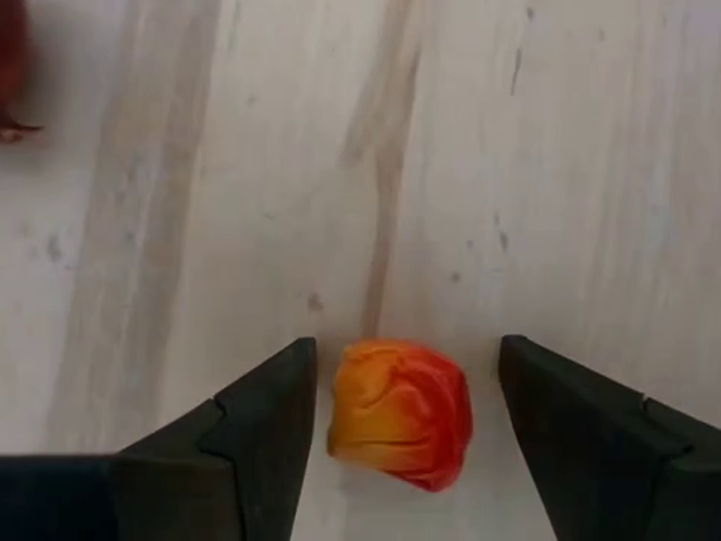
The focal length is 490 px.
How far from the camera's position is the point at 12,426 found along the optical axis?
11.6cm

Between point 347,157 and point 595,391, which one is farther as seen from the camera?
point 347,157

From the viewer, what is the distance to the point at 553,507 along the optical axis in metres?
0.083

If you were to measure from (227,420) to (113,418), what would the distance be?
65mm

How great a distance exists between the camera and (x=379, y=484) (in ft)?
0.370

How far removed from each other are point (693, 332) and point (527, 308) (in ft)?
0.126

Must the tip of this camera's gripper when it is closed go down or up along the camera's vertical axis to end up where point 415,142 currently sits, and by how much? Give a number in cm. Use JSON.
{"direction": "up", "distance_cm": 4.9}

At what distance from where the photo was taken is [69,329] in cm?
11.6

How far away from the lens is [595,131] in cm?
11.2

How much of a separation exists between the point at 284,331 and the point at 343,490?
4.0 cm

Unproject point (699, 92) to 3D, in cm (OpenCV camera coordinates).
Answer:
(7.9, -4.1, 11.2)

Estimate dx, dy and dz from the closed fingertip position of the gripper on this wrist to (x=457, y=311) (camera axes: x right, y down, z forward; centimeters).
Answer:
(1.2, -1.0, 0.4)

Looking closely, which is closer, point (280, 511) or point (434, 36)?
point (280, 511)

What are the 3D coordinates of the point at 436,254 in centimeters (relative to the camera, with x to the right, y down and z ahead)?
(1.8, -0.4, 11.3)

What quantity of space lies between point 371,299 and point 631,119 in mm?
74

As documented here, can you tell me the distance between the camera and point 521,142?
11.3 centimetres

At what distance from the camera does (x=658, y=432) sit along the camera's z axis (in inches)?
2.47

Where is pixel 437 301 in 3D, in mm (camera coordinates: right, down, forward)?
(18, 7, 113)

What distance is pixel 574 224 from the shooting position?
112mm

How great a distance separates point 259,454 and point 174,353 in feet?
0.190

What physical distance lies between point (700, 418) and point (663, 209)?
0.049 metres

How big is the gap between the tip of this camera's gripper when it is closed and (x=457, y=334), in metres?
0.013

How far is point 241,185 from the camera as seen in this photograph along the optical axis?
11.5 centimetres

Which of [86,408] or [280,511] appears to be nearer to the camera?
[280,511]

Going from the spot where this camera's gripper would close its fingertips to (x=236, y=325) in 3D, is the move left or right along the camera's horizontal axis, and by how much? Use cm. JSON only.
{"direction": "left", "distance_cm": 4.0}
